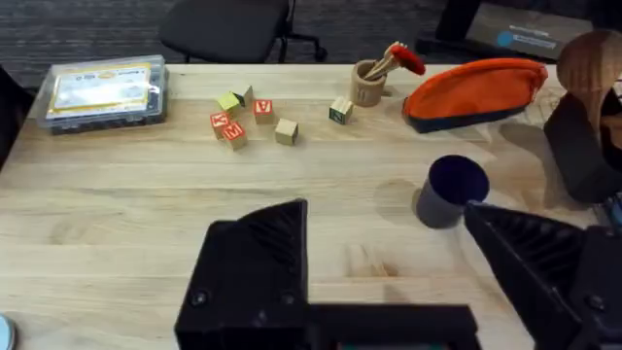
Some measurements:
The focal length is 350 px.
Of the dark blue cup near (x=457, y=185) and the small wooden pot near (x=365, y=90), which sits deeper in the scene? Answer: small wooden pot
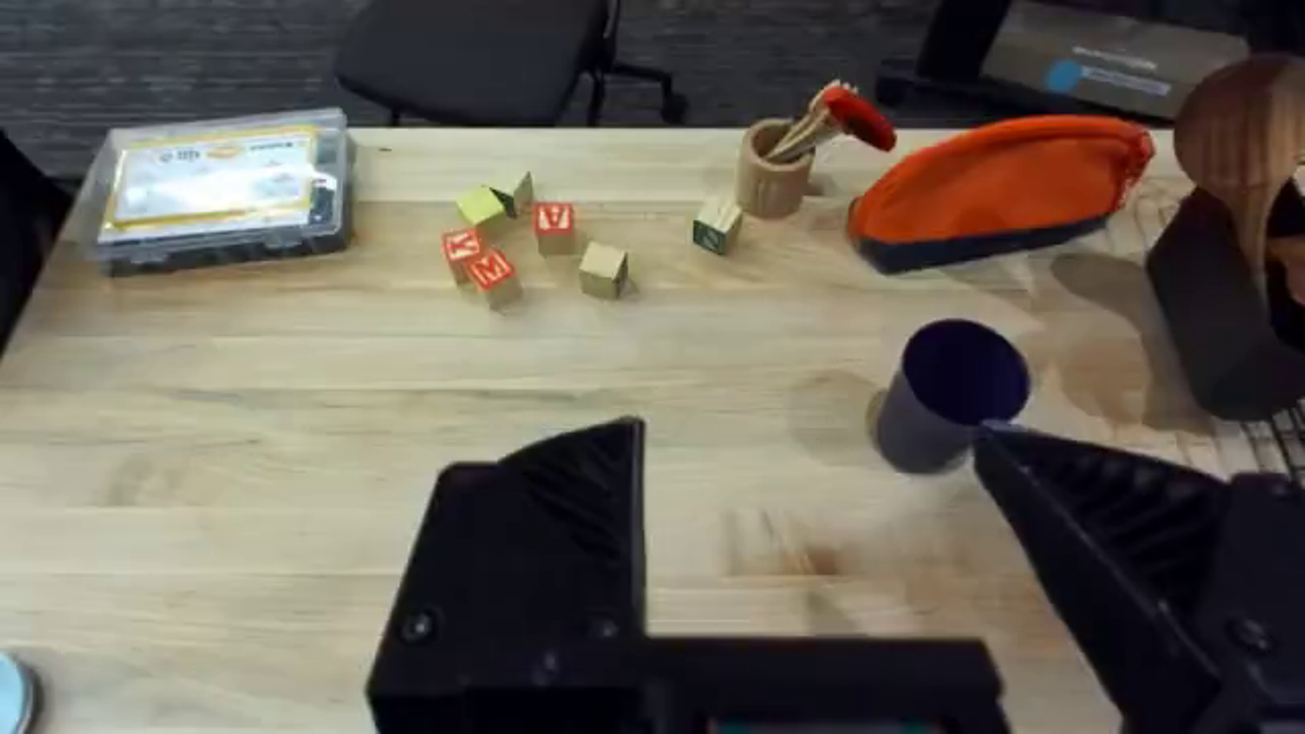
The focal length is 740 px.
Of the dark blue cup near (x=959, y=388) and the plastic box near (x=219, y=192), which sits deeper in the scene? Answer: plastic box
